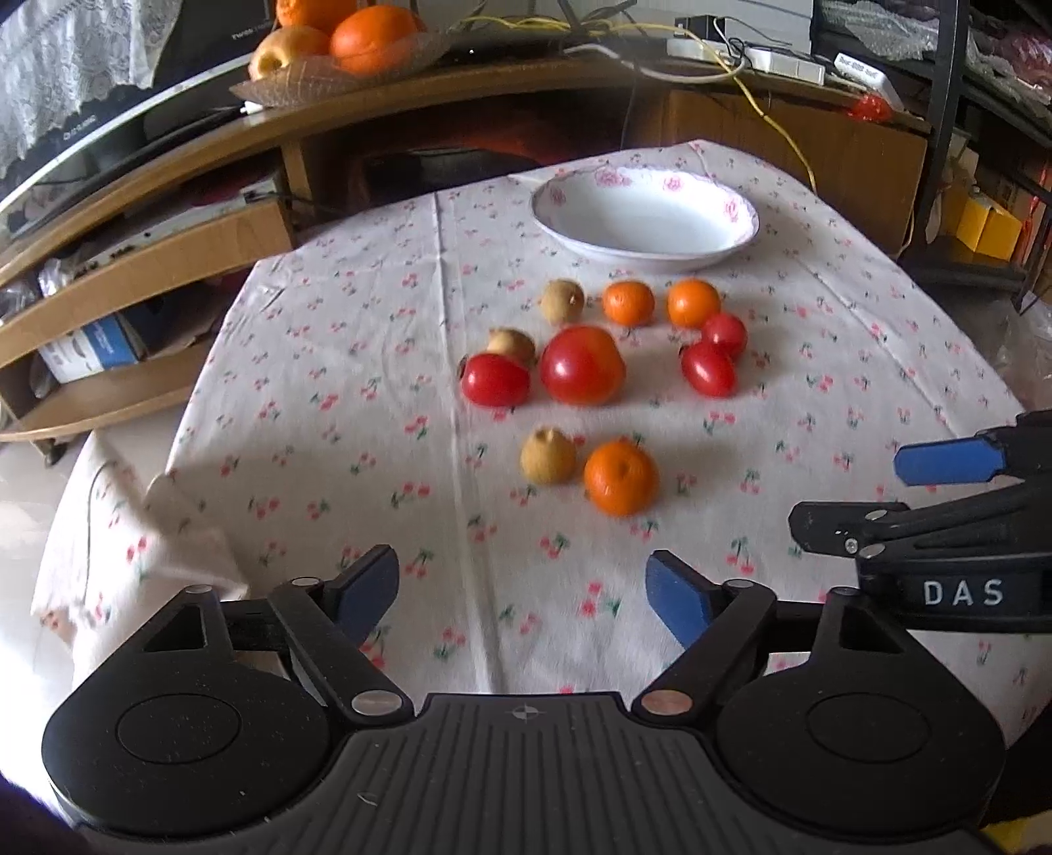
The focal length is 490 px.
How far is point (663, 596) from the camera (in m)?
0.122
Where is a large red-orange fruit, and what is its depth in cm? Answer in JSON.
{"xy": [367, 39], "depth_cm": 30.8}
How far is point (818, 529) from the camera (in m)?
0.145
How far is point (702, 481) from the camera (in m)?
0.222
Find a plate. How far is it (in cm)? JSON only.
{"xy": [648, 221], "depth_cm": 37.8}
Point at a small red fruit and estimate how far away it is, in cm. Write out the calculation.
Pixel: (491, 378)
Edges: (461, 376), (529, 384)
Size in pixels = √((529 − 461)² + (384 − 376)²) = 68 px
Actual size ≈ 3.5 cm
Distance from the camera = focal length × actual size / size in pixels = 490 × 3.5 / 68 = 25.2 cm
